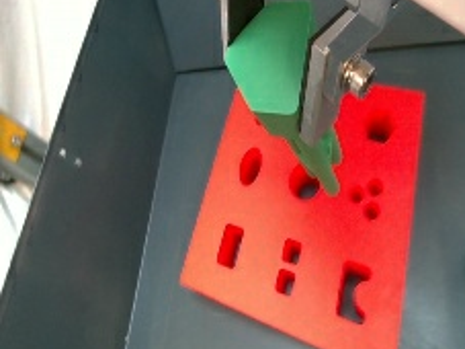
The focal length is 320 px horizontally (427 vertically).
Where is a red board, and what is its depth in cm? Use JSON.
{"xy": [320, 272], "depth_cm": 32.8}
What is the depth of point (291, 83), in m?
0.133
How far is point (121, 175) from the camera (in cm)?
43.4
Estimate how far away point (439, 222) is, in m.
0.359
